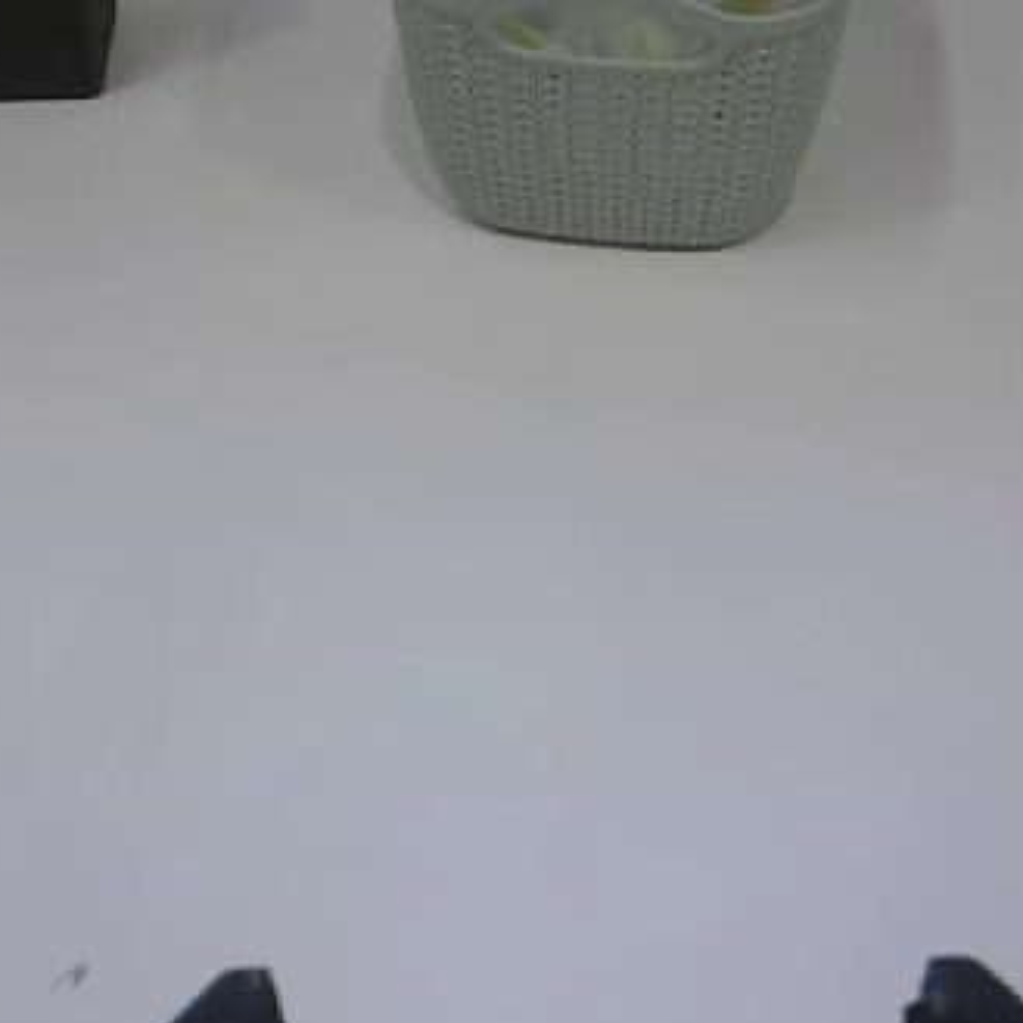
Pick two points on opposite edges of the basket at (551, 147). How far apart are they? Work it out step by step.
Actual size ≈ 13.1 cm
Opposite edges: (421, 124), (813, 124)
Size in the image = 813 - 421 = 392 px
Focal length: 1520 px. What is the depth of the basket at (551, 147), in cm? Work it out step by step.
Depth = focal length × actual size / size in the image = 1520 × 13.1 / 392 = 50.8 cm
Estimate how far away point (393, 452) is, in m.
0.473
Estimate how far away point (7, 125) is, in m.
0.579
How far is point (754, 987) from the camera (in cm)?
36.1
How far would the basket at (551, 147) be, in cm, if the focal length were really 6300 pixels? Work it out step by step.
Depth = focal length × actual size / size in the image = 6300 × 13.1 / 392 = 210.5 cm
